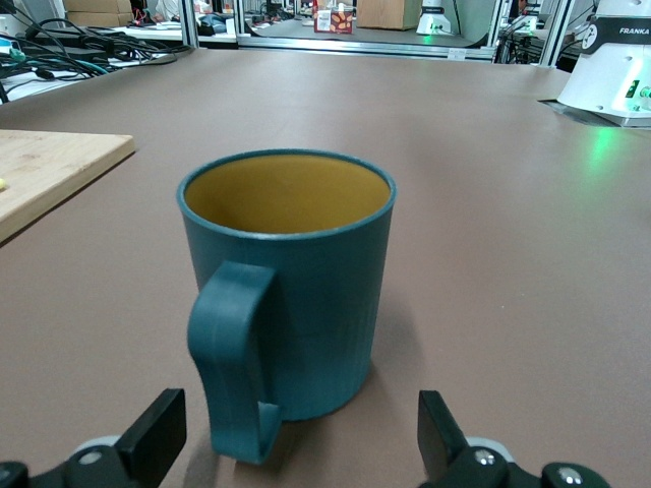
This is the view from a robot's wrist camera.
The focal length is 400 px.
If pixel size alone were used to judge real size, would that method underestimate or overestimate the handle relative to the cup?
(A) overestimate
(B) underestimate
(A)
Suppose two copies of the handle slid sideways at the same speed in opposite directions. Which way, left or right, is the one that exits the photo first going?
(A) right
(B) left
(B)
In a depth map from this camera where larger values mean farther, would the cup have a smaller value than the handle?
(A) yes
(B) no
(B)
